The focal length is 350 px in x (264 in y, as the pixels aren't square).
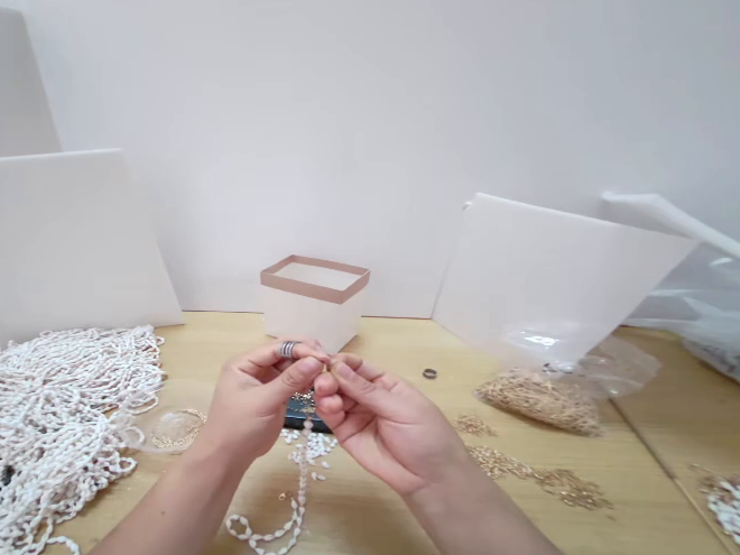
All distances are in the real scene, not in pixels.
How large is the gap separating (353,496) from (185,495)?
0.220 m

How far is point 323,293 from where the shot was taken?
49.9 centimetres

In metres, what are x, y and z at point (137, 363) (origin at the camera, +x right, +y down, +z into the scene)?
(-0.353, 0.173, 0.448)

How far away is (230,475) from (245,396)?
0.257 ft

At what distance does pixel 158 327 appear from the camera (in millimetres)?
576

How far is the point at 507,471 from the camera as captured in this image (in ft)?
1.367

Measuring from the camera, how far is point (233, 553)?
0.258 metres

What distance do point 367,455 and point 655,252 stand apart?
40.0 centimetres

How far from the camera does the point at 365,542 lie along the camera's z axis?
303 mm

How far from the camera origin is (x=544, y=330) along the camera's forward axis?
0.529 metres

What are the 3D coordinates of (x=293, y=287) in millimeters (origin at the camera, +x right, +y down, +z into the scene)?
(-113, 20, 508)

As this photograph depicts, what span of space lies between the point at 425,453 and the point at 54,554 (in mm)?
384

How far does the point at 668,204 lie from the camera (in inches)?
15.62

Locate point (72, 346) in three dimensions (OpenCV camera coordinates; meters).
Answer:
(-0.464, 0.139, 0.435)

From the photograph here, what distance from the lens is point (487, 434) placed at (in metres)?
0.470

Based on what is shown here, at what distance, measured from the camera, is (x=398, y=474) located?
0.216m
